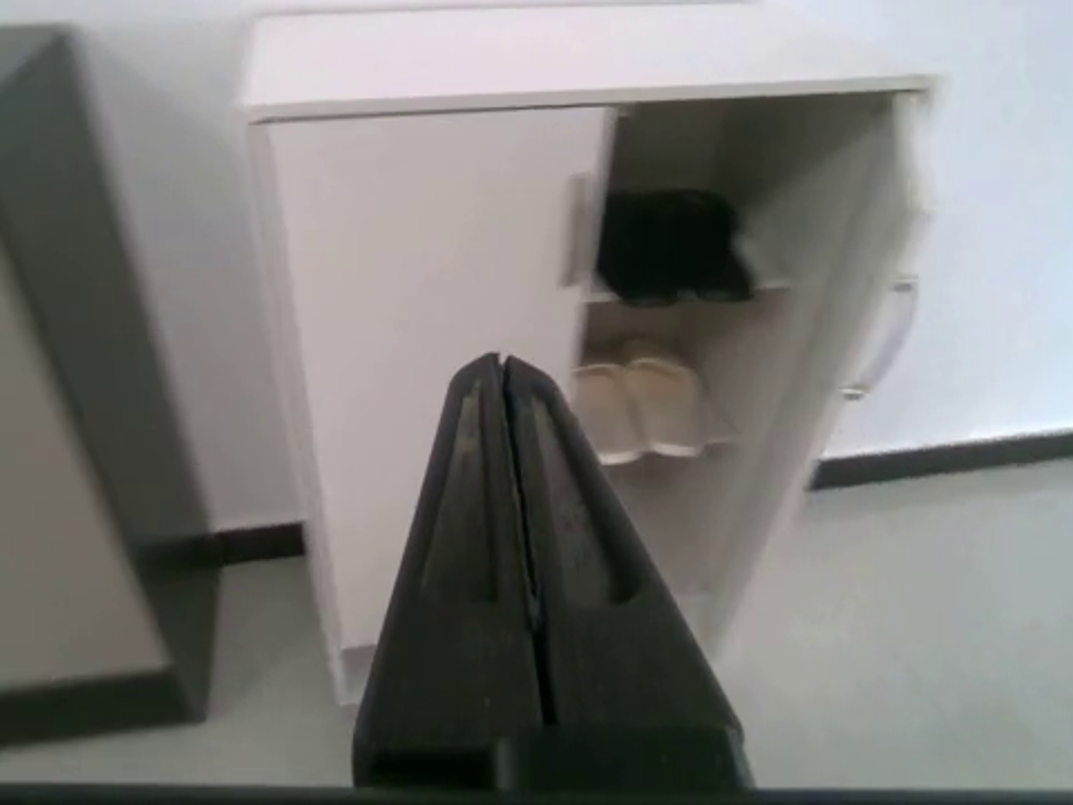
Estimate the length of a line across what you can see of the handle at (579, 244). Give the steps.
Real size ≈ 8.5 cm
Edge pixels: (577, 285), (583, 174)
Apparent size = √((583 − 577)² + (285 − 174)²) = 111 px
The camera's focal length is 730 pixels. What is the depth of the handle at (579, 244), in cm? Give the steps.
Distance from the camera = focal length × real size / apparent size = 730 × 8.5 / 111 = 55.9 cm
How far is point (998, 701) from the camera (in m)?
0.941
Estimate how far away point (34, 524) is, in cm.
63.3
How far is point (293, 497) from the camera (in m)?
1.012
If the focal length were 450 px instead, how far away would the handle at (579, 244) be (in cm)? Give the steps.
Distance from the camera = focal length × real size / apparent size = 450 × 8.5 / 111 = 34.5 cm
